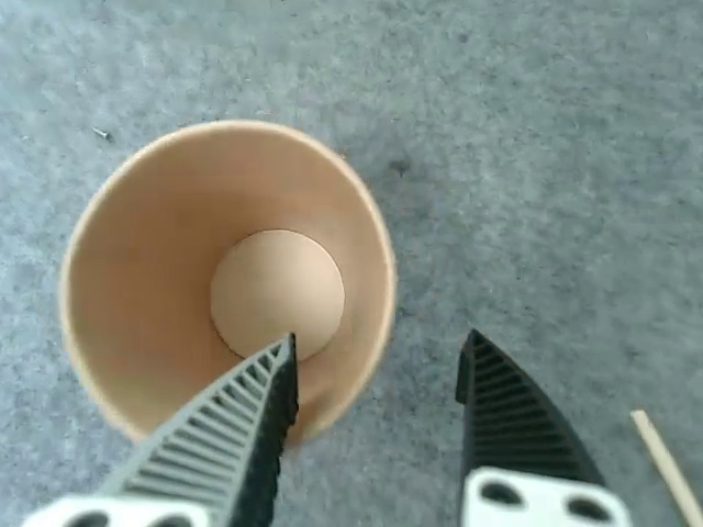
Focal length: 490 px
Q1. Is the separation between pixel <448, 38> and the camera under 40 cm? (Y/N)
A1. Y

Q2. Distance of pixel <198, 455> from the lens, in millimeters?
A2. Maybe 85 mm.

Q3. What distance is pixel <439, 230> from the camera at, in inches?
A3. Looks like 8 in.

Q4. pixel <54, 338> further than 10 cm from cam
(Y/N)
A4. Y

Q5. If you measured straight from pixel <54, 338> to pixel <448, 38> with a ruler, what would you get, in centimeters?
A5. approx 20 cm

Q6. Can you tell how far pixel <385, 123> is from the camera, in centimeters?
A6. I'd estimate 20 cm.

